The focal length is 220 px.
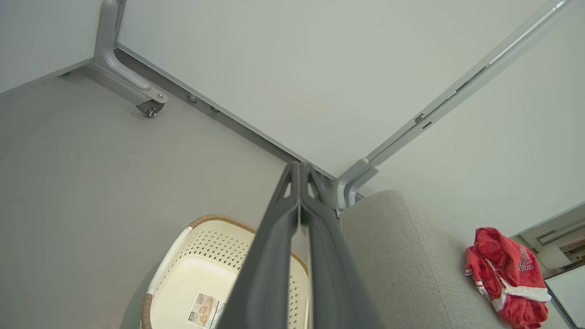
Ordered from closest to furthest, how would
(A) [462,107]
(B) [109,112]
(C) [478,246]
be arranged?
1. (C) [478,246]
2. (B) [109,112]
3. (A) [462,107]

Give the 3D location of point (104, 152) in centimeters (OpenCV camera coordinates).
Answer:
(-45.8, -1.0, 53.1)

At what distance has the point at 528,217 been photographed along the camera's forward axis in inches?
42.14

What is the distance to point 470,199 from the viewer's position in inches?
39.77

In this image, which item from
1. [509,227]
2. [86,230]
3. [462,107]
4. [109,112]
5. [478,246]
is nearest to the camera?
[86,230]

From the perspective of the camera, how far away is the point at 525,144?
0.81 metres

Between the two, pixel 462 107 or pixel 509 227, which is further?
pixel 509 227

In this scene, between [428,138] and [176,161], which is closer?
[176,161]

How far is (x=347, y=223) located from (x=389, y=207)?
14.3 centimetres

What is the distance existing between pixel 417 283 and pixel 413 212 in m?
0.19

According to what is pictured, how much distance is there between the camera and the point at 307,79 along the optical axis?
0.72m

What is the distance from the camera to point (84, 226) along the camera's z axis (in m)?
0.42

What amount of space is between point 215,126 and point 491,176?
114.6cm

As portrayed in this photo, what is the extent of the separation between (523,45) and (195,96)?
1058 millimetres

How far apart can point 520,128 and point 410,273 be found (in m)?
0.74

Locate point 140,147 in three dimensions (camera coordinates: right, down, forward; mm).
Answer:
(-411, -24, 596)

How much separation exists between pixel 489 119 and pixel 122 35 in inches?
48.87

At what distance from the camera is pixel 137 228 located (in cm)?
47.5

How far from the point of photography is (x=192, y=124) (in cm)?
76.6

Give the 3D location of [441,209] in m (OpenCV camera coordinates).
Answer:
(0.715, 0.255, 1.060)

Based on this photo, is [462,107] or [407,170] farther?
[407,170]

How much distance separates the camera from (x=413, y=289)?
0.44m

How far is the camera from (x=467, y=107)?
74.7 centimetres
